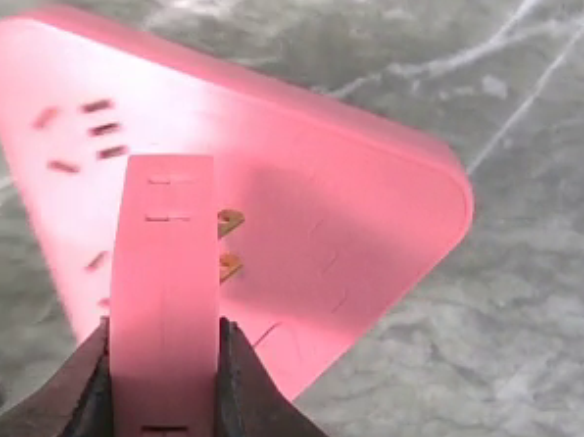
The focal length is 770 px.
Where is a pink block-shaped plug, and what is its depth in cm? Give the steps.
Position in the image: (165, 289)
Edge pixels: (110, 350), (218, 350)
Size in pixels = 218 - 110 = 108 px
Actual size ~ 1.6 cm
Depth = focal length * actual size / size in pixels = 770 * 1.6 / 108 = 11.4 cm
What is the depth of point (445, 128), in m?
0.242
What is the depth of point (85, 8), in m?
0.226
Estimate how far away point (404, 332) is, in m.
0.263
